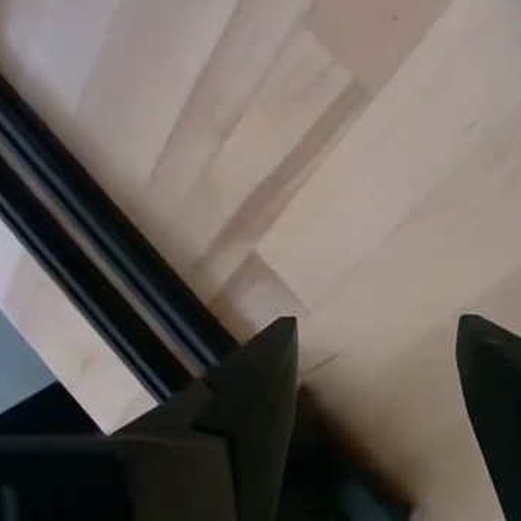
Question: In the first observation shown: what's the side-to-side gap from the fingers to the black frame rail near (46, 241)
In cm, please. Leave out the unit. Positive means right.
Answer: -20.5

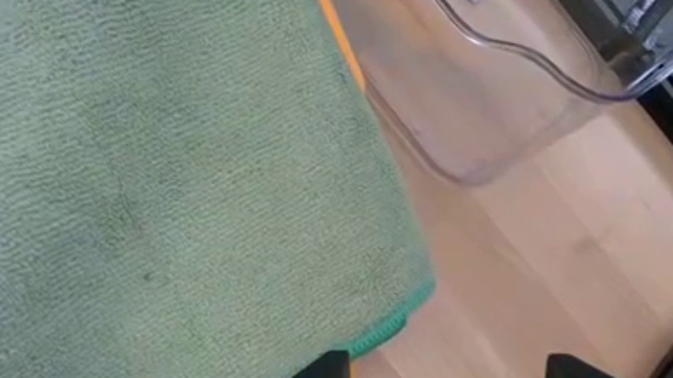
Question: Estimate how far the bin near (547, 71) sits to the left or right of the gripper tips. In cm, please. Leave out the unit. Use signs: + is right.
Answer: +7.6

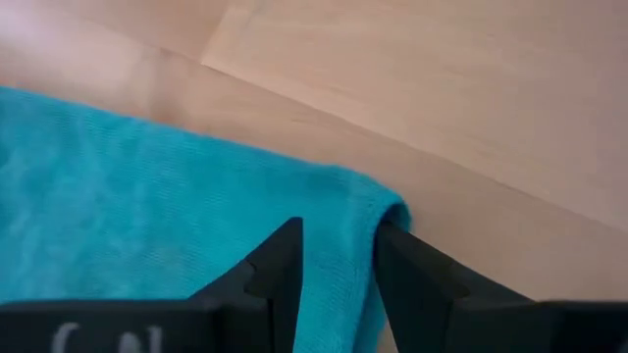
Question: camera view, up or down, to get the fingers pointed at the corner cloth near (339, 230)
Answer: down

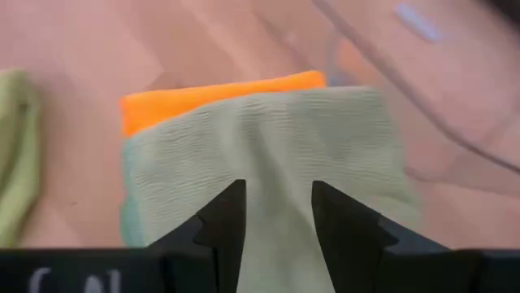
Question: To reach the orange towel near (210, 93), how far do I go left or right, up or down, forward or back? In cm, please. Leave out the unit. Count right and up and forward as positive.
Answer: -4.5, +2.5, +8.8

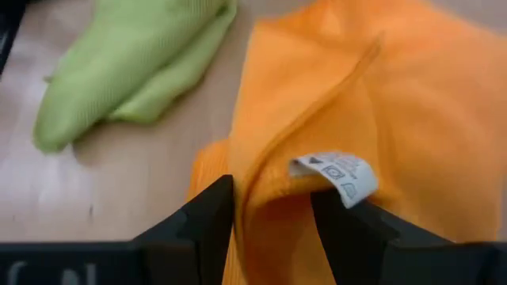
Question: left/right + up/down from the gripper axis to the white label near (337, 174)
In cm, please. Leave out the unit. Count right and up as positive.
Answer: +1.6, +1.7

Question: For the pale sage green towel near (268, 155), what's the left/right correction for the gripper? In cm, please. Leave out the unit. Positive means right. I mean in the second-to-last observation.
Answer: -0.5

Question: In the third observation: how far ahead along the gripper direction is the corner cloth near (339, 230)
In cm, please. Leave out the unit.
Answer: 1.6

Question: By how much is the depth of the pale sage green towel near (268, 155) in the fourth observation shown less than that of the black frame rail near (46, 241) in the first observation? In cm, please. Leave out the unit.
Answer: 17.5

